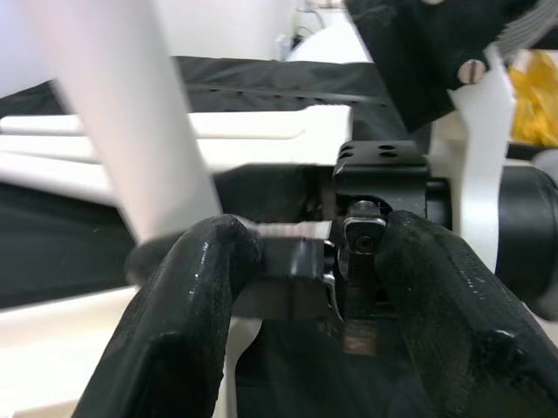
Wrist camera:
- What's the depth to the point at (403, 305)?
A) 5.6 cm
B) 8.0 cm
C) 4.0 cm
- B) 8.0 cm
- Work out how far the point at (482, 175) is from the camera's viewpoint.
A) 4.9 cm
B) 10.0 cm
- B) 10.0 cm
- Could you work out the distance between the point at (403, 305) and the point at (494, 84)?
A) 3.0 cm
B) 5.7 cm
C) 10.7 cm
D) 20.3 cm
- B) 5.7 cm
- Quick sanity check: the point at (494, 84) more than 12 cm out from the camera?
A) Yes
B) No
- B) No
